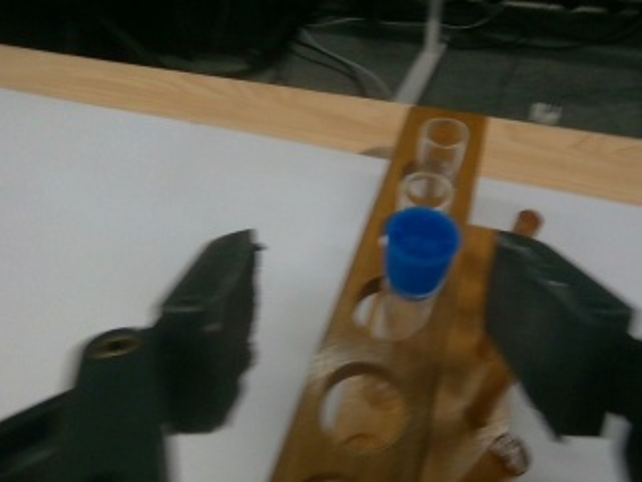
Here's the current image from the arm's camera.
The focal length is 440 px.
Query: For my depth test, please say which of pixel column 336, row 193 and the blue-capped tube at column 418, row 264 is the farther object.
Result: pixel column 336, row 193
Query: What's the camera's distance to pixel column 271, row 181? [m]
Result: 0.299
Query: I'm checking: pixel column 121, row 340 further than 0.09 m from the camera? Yes or no?
Result: no
Query: which of pixel column 233, row 306 and pixel column 498, row 191 does the camera see from farther away
Result: pixel column 498, row 191
